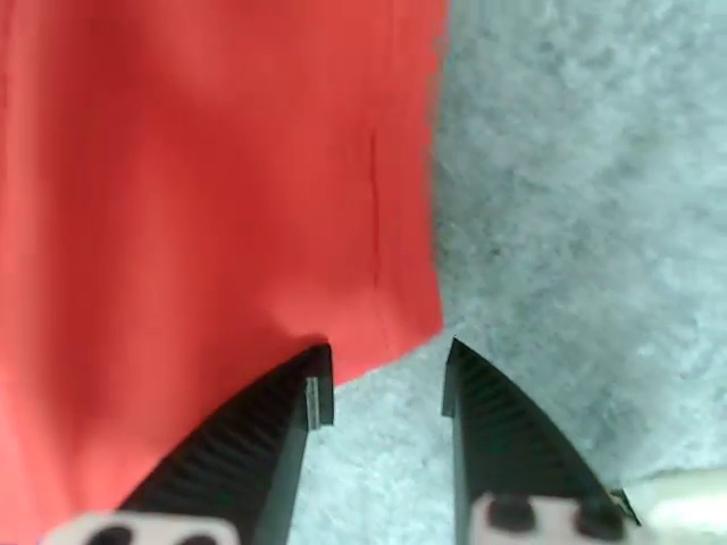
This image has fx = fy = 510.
Is pixel (270, 384) located more distant from the camera compared to pixel (443, 513)?
=> no
Which is closer: pixel (239, 462), pixel (393, 321)?
=> pixel (239, 462)
Straight-line distance, pixel (387, 333) to pixel (443, 513)?
=> ~0.089 metres
Please report the distance between the lens and pixel (344, 308).
=> ~0.125 metres
What's the depth to pixel (608, 131)?
=> ~0.118 metres
